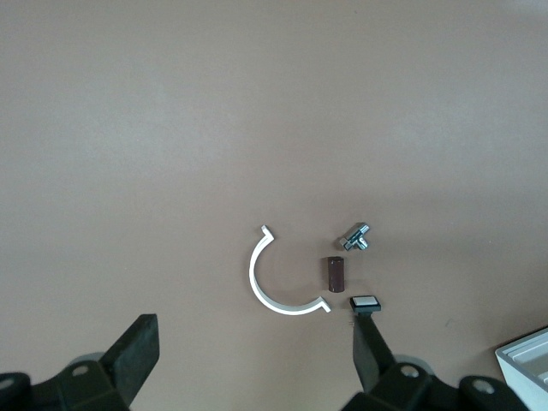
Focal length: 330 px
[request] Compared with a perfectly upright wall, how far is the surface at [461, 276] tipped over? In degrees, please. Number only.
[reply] 90
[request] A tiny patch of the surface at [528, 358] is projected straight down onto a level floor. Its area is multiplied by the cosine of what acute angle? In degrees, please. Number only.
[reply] 7
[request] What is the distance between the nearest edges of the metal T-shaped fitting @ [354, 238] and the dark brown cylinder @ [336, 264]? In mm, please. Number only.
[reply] 16
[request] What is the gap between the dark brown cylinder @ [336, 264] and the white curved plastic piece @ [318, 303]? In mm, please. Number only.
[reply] 21
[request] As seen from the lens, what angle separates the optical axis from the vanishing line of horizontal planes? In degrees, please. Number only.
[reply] 82
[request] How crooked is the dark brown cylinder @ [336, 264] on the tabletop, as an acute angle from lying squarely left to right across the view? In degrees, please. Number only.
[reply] 89
